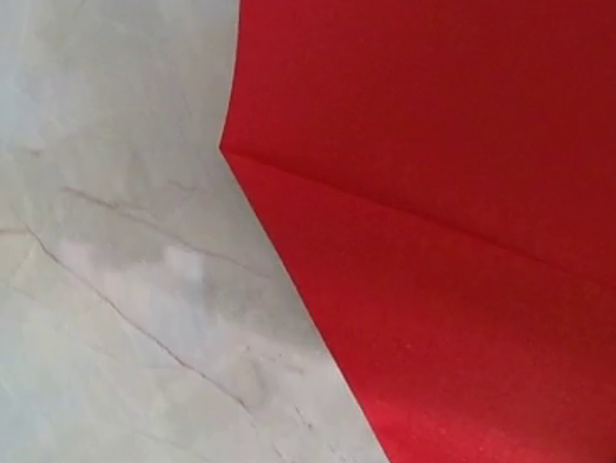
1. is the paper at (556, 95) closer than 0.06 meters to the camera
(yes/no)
No.
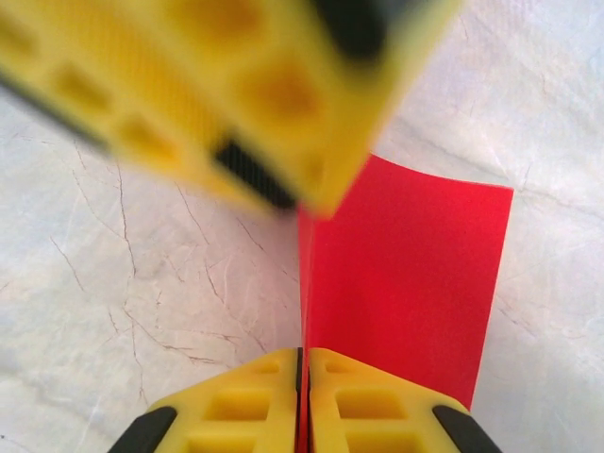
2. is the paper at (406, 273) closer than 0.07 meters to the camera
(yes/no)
No.
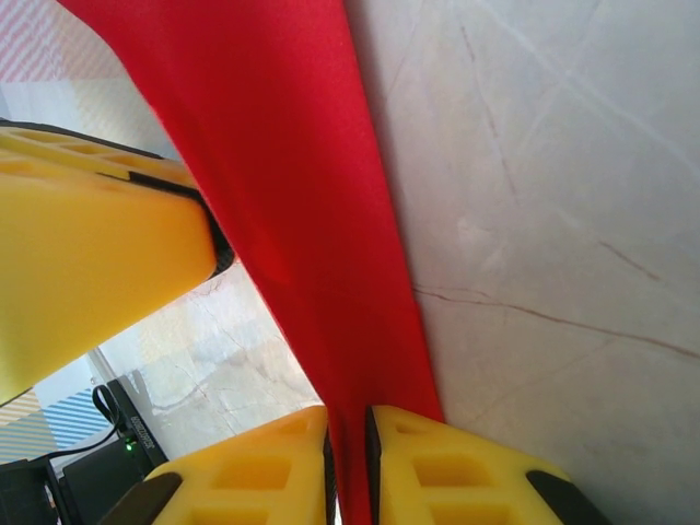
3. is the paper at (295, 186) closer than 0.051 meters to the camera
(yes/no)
No.
